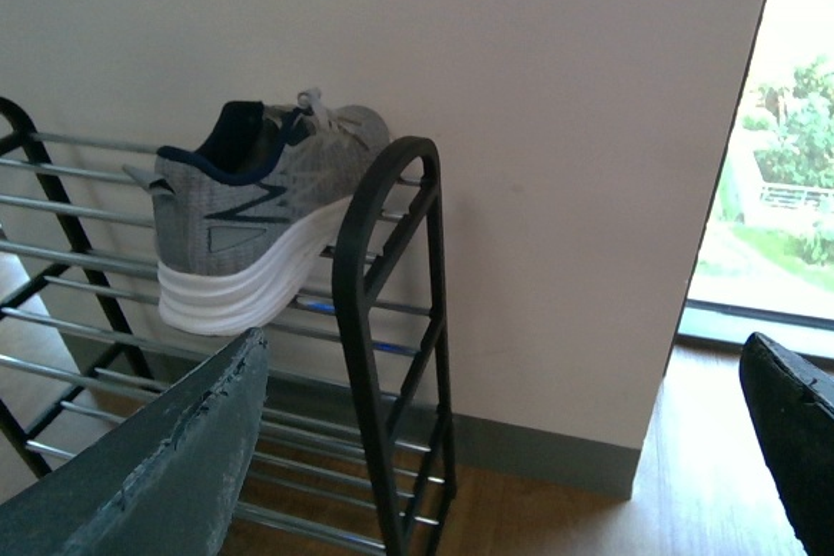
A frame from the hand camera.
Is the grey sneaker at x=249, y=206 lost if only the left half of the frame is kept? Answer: no
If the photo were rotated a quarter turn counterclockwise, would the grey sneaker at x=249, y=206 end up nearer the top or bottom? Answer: bottom
